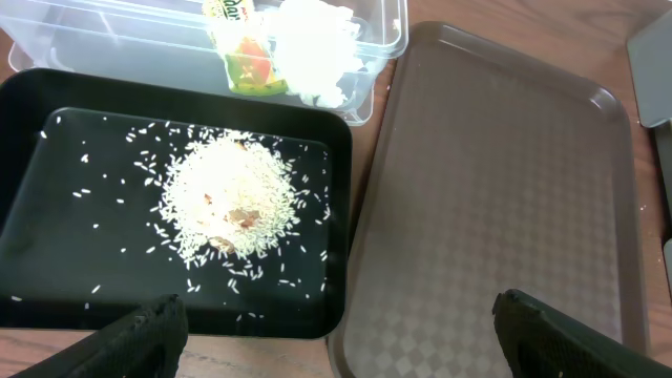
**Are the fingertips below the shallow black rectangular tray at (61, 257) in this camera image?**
Yes

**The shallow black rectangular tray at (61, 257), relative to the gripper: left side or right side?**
Left

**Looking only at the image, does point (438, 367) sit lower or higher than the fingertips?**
Lower

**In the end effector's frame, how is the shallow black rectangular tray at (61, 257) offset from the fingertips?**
21.1 cm to the left, 8.8 cm down and 13.7 cm forward

